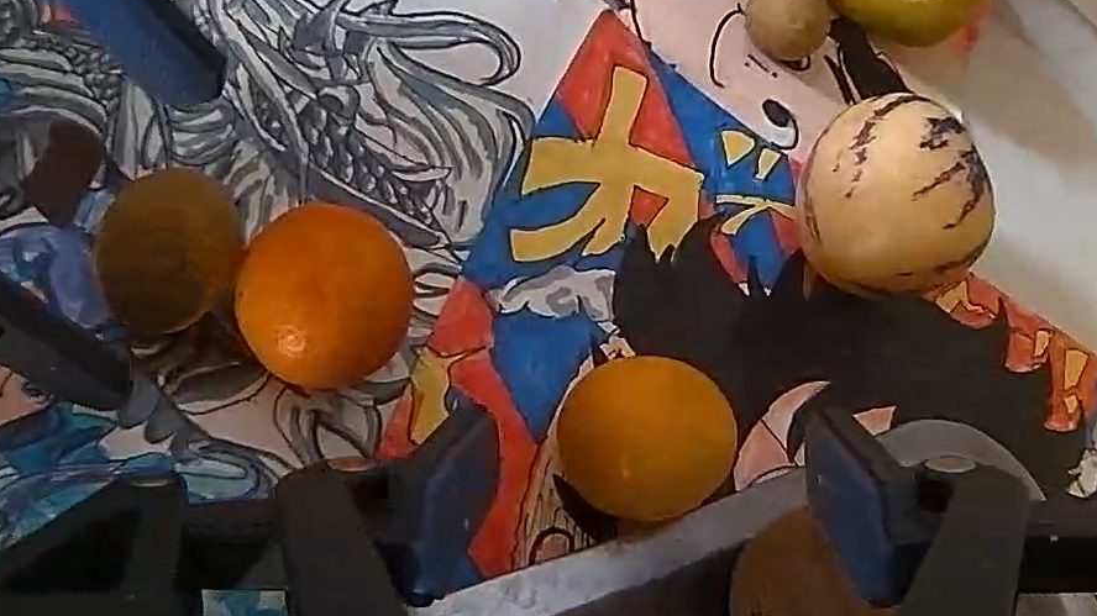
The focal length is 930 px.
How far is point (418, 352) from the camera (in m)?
0.178
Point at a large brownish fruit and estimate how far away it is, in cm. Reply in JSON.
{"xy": [893, 180], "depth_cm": 21.7}
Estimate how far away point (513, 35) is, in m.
0.222
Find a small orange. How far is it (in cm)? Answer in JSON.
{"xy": [324, 280], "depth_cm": 15.2}
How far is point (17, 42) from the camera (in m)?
0.160
